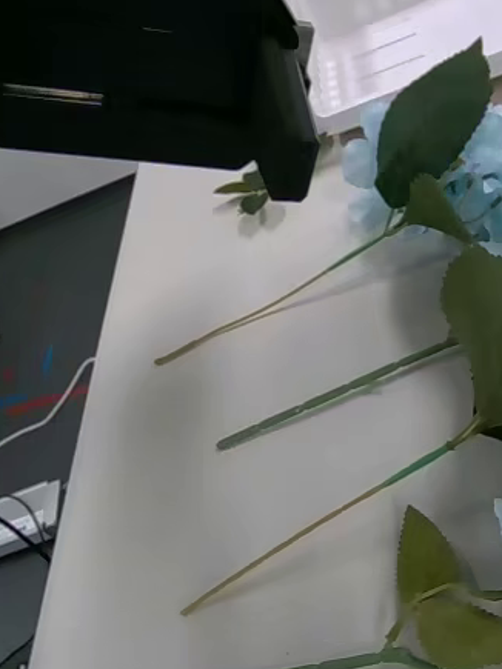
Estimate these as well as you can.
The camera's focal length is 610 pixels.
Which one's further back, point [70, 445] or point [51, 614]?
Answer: point [70, 445]
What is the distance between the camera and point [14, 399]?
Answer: approximately 74 inches
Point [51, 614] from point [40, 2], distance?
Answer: approximately 13 inches
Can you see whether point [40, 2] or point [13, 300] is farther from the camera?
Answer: point [13, 300]
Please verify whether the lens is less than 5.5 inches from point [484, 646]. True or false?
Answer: false
